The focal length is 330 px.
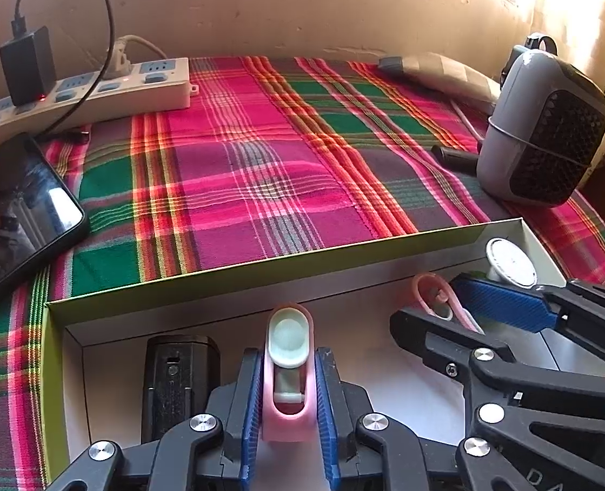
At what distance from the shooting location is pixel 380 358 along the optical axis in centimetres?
13.6

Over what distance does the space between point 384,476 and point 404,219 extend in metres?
0.166

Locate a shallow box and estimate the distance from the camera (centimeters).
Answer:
(287, 274), 12.6 centimeters

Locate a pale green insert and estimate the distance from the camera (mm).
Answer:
(289, 337), 111 mm

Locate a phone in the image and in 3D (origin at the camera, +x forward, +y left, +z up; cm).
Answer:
(22,209), at (14.5, 16.5, 2.6)

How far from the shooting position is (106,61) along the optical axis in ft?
0.665

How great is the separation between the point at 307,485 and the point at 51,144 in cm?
28.7

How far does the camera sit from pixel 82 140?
209 millimetres

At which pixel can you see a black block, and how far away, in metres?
(179, 382), 0.096 metres

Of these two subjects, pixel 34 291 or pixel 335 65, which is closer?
pixel 34 291

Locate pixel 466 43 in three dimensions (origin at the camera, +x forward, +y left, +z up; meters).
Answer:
(0.460, -0.291, 0.363)

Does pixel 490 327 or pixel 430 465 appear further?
pixel 490 327

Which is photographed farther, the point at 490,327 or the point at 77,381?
the point at 490,327

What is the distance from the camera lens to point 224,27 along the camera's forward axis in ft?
1.156

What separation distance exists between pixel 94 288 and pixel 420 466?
148 mm

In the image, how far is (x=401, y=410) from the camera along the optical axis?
4.80 inches

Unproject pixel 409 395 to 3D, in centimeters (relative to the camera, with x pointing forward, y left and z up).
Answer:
(12.7, -4.6, -6.3)

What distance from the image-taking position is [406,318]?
134 mm

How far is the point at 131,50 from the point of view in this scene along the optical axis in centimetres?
28.2

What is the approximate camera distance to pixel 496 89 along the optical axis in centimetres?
35.1

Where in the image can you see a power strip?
(71, 99)

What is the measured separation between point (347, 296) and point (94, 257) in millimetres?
127
